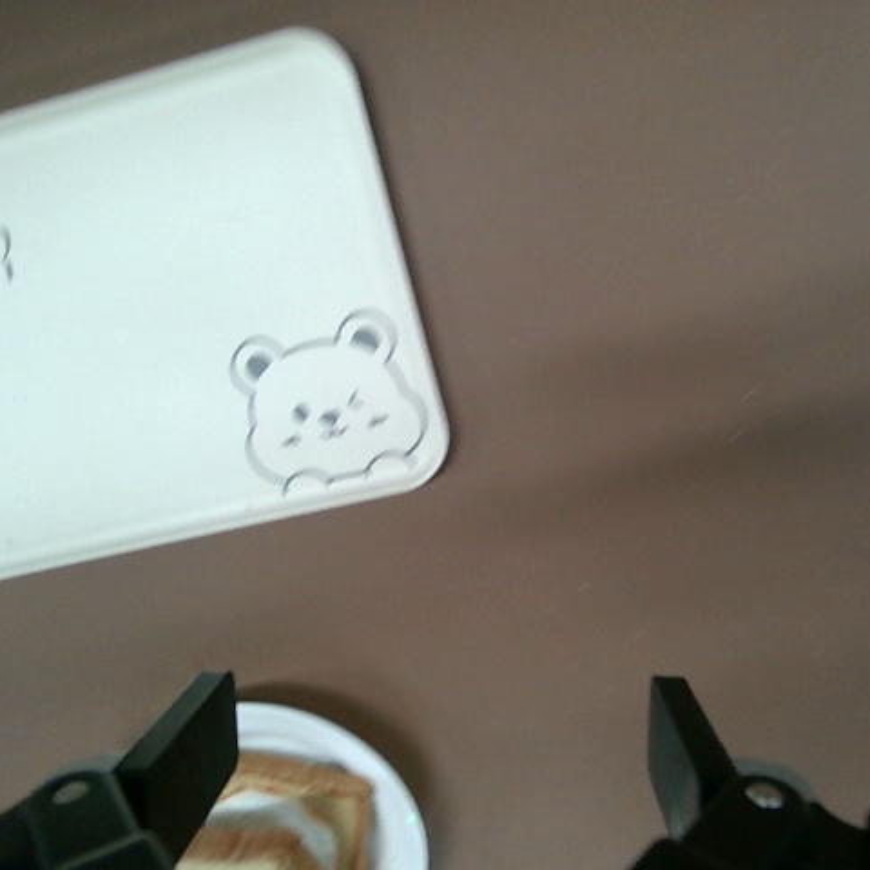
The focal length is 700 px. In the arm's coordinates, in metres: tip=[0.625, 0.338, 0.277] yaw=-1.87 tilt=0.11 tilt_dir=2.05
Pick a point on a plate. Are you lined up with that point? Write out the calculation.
Plate: pixel (276, 729)
Spot straight below the gripper: (508, 448)
Offset right in the image ~ -0.154 m
Offset up in the image ~ -0.187 m
Image right, in the arm's axes = (cos(yaw), sin(yaw)) = (cos(-1.87), sin(-1.87)) = (-0.295, -0.956)
Image up, in the arm's axes = (-sin(yaw), cos(yaw)) = (0.956, -0.295)
Move = offset right * image right + offset up * image up = -0.154 * (-0.295, -0.956) + (-0.187) * (0.956, -0.295) = (-0.133, 0.202) m
New position = tip + move = (0.625, 0.338) + (-0.133, 0.202) = (0.492, 0.540) m
Length of the move = sqrt((-0.133)**2 + 0.202**2) = 0.242 m
Lined up (within 0.02 m)? 0.242 >= 0.02, so no
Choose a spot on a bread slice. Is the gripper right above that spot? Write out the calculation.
Bread slice: pixel (336, 796)
Spot straight below the gripper: (508, 448)
Offset right in the image ~ -0.114 m
Offset up in the image ~ -0.229 m
Image right, in the arm's axes = (cos(yaw), sin(yaw)) = (cos(-1.87), sin(-1.87)) = (-0.295, -0.956)
Image up, in the arm's axes = (-sin(yaw), cos(yaw)) = (0.956, -0.295)
Move = offset right * image right + offset up * image up = -0.114 * (-0.295, -0.956) + (-0.229) * (0.956, -0.295) = (-0.185, 0.177) m
New position = tip + move = (0.625, 0.338) + (-0.185, 0.177) = (0.440, 0.515) m
Length of the move = sqrt((-0.185)**2 + 0.177**2) = 0.256 m
Lined up (within 0.02 m)? 0.256 >= 0.02, so no
